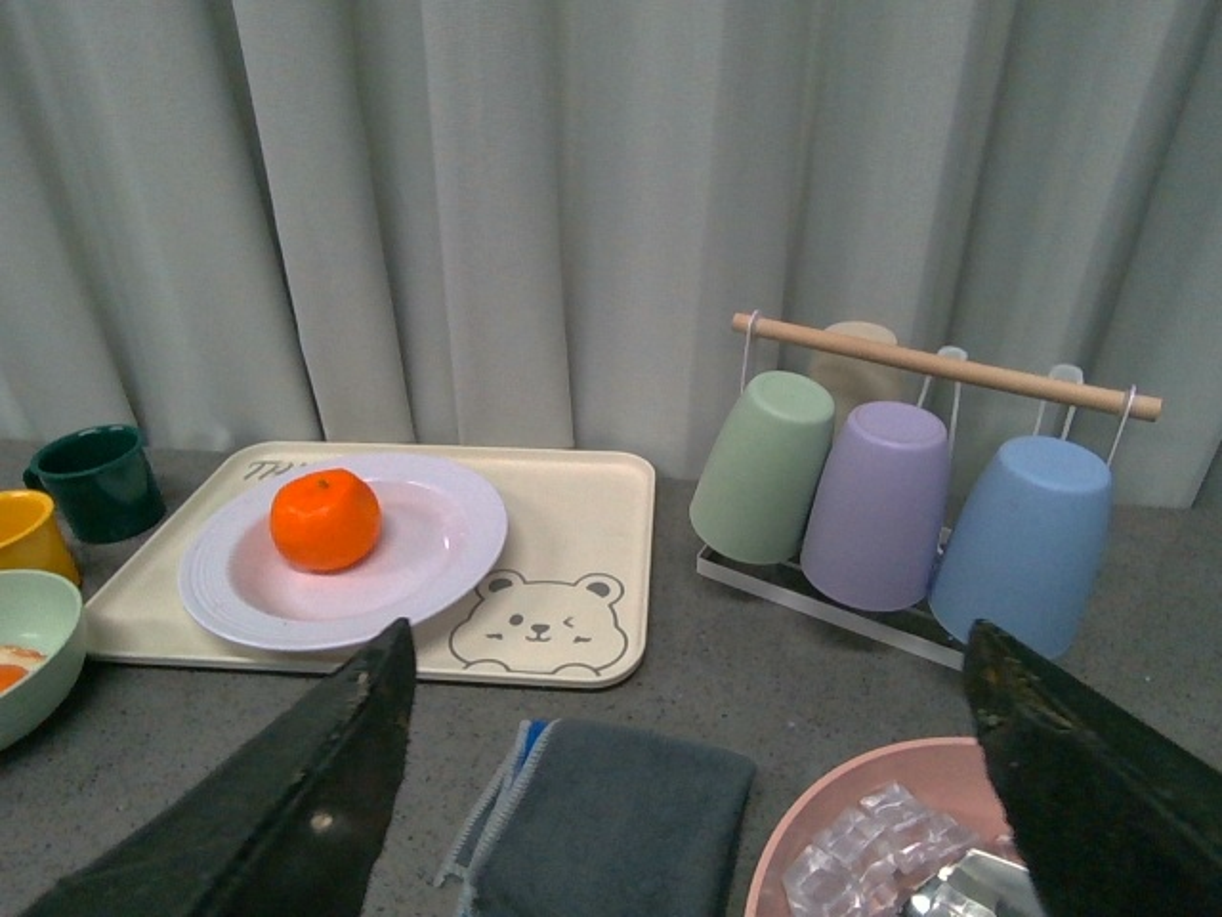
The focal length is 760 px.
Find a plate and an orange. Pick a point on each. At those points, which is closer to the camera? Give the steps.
Plate: pixel (443, 514), depth ≈ 59.4 cm
Orange: pixel (325, 520), depth ≈ 52.3 cm
Comparison: 52.3 < 59.4
Closer: orange
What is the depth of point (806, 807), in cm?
28.9
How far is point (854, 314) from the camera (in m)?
0.605
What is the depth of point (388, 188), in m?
0.588
